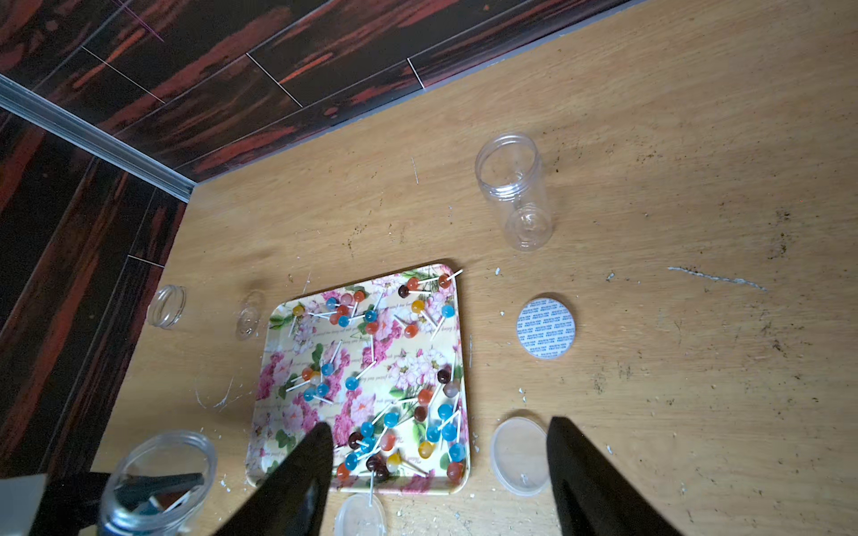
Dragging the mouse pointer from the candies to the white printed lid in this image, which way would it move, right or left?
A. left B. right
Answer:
B
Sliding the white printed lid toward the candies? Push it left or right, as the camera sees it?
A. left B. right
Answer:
A
